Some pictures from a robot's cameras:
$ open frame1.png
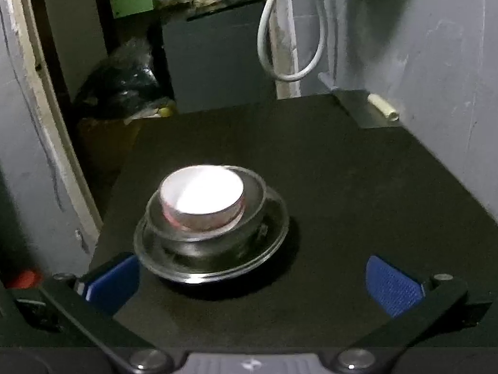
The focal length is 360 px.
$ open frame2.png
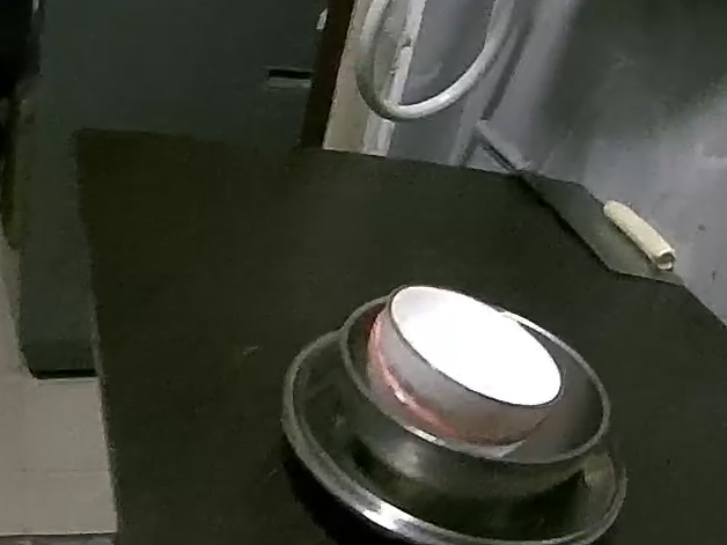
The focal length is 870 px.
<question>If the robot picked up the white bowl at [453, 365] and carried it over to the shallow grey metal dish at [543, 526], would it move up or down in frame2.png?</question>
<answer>down</answer>
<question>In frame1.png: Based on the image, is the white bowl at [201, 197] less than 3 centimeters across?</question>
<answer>no</answer>
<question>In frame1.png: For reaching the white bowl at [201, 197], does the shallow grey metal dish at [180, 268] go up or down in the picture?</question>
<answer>up</answer>
